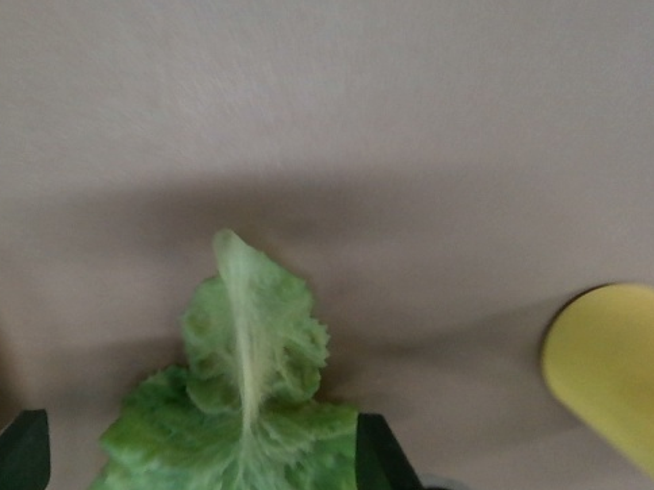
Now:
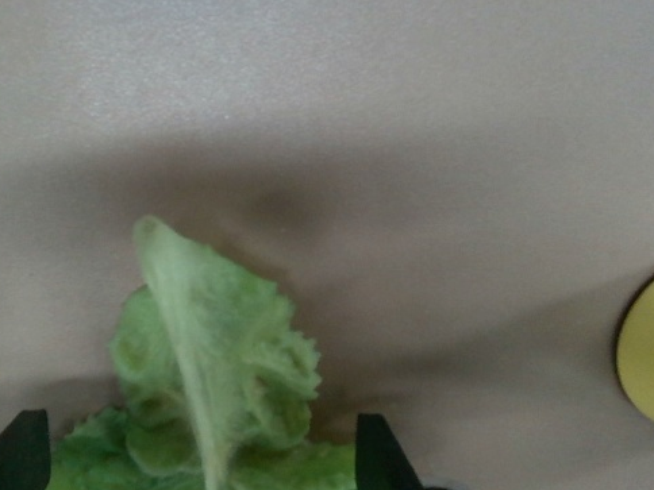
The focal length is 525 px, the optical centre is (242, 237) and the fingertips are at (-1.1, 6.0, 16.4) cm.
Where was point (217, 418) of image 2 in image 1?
[257, 373]
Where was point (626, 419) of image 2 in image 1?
[549, 403]
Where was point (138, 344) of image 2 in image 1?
[202, 318]
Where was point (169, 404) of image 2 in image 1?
[220, 362]
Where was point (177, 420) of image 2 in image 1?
[224, 375]
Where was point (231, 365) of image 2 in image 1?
[270, 335]
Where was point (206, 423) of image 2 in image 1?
[249, 375]
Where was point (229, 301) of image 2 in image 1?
[273, 291]
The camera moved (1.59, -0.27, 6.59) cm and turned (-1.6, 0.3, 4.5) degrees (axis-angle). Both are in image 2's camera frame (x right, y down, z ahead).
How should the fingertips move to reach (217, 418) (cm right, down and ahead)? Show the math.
In image 1: (257, 373)
Lens distortion: small
Without the rotation = (257, 373) rotated by (1.6, -0.3, -4.5) degrees = (264, 356)
Parallax in y = 356 − 418 = -62 px
Pixels from centre = 356 − 237 = 119 px
Depth = (focal length × move down − pixels from centre × move ahead) ÷ parallax = (525 × (-0.27) − 119 × 6.59) ÷ (-62) = (-141.75 − 784.21) ÷ (-62) = -925.96 ÷ (-62) = 14.9 cm
Right of the camera = (x − centre x) × depth ÷ focal length = (217 − 242) × 14.9 ÷ 525 = -0.7 cm
Down from the camera = (y − centre y) × depth ÷ focal length = (418 − 237) × 14.9 ÷ 525 = 5.1 cm
Offset = (right, down, depth) − fingertips = (-0.7, 5.1, 14.9) − (-1.1, 6.0, 16.4) = (0.4, -0.9, -1.5) cm
Between the fingers? yes
